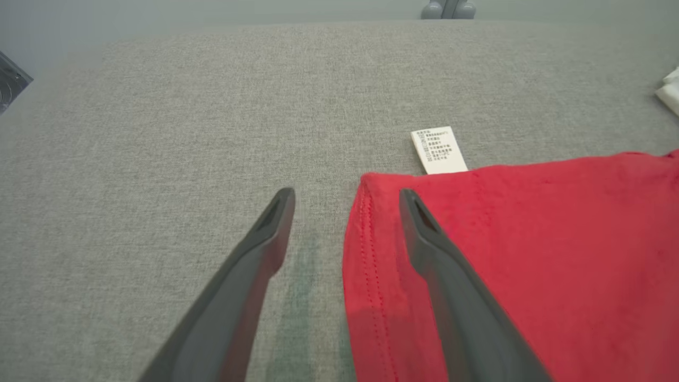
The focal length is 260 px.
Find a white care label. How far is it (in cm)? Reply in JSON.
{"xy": [435, 141], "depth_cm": 15.6}
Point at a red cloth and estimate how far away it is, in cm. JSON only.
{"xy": [562, 227], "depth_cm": 13.3}
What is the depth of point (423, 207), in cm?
9.0
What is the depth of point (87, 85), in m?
0.21
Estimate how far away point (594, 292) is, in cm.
11.7
